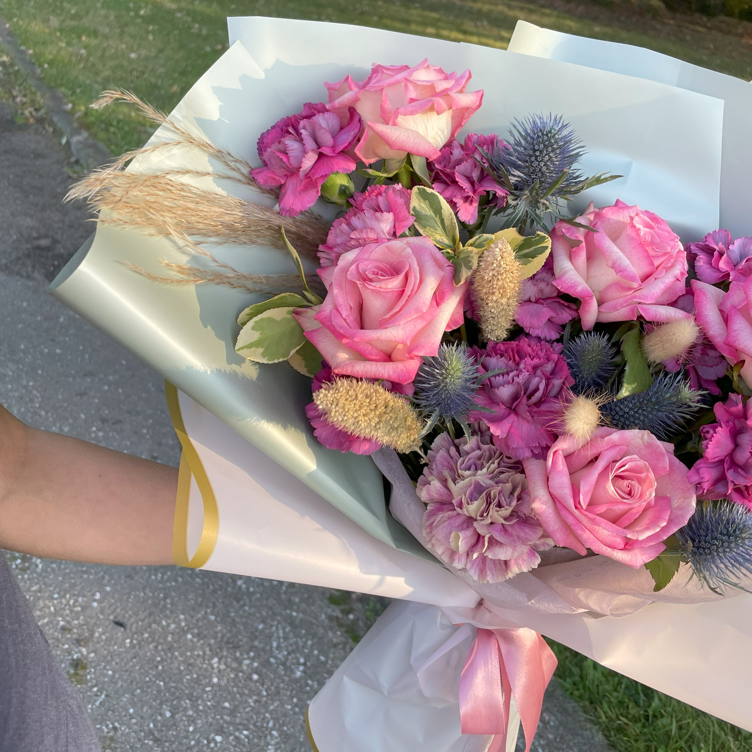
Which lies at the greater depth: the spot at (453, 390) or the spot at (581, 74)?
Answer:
spot at (581, 74)
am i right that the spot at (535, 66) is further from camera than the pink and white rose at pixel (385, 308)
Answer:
Yes
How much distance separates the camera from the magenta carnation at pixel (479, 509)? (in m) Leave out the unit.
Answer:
0.460
